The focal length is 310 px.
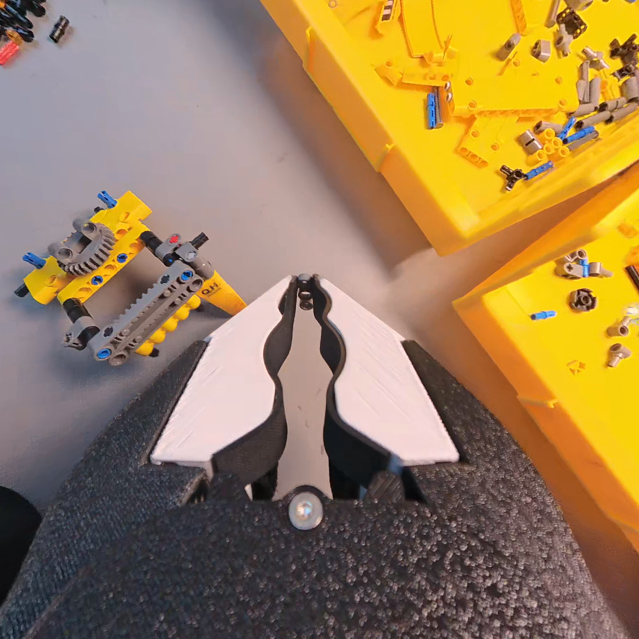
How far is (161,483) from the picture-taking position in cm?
5.9

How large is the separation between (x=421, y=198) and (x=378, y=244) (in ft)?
0.15

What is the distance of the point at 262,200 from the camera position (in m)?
0.20

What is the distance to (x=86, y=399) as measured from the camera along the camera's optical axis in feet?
0.56

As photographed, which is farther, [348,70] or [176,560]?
[348,70]

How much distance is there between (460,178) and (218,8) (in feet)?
0.67

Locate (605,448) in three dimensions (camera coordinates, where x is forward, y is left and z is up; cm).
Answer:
(15.2, -13.2, -5.9)

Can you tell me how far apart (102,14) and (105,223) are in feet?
0.51

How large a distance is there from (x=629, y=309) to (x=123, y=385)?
0.32 meters

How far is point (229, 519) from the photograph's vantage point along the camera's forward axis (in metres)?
0.05

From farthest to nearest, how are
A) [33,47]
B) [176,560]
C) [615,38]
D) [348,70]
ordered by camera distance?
1. [615,38]
2. [33,47]
3. [348,70]
4. [176,560]

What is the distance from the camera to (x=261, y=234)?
19.3 cm

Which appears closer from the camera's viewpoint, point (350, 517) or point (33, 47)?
point (350, 517)

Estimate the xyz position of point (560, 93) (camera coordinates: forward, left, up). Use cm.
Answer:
(20.8, -16.0, 15.2)

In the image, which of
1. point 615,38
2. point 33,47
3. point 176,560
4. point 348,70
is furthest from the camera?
point 615,38

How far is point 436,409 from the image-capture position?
2.98 inches

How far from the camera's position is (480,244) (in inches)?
8.31

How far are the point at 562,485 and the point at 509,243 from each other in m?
0.15

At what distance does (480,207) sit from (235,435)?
0.21 meters

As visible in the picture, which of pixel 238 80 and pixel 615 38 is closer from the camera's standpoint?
pixel 238 80

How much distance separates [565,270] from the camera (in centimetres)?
20.4

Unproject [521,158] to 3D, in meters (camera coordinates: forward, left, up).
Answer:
(0.218, -0.140, 0.113)

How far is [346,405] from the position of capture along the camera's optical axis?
0.248ft
